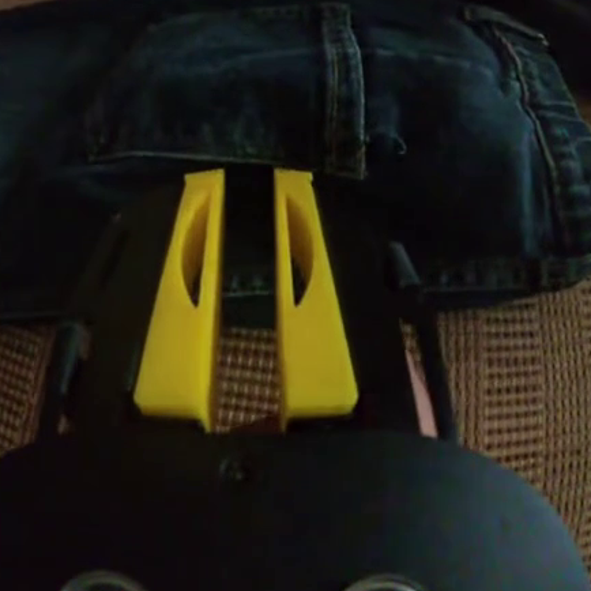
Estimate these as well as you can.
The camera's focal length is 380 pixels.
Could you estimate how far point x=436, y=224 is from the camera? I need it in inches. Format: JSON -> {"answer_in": 7.8}
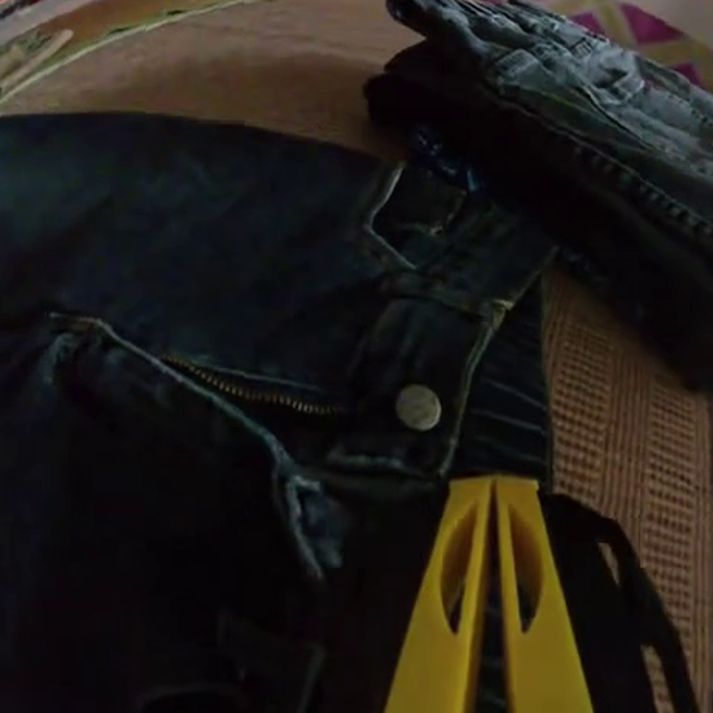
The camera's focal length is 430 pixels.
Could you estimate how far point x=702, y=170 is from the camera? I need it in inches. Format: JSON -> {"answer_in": 11.7}
